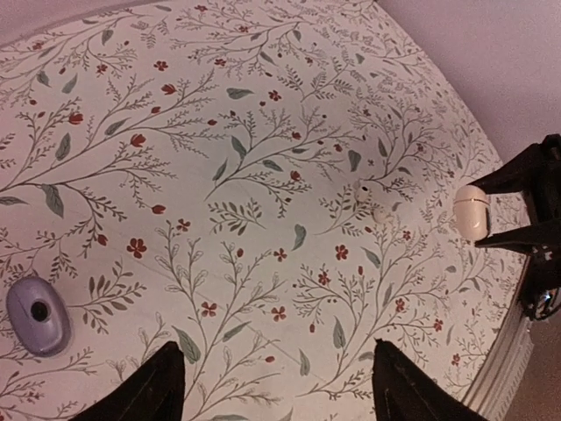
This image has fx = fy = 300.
Operator: To make the centring error on the purple charging case near column 38, row 315 worse, should the camera be rotated right or left?
Robot: right
Operator: To centre the white charging case near column 470, row 202 in a zoomed-in view, which direction should the view window pan, left or right?
Robot: right
Operator: Which side of the image centre is crowded by the white charging case near column 470, row 202, left or right?
Robot: right
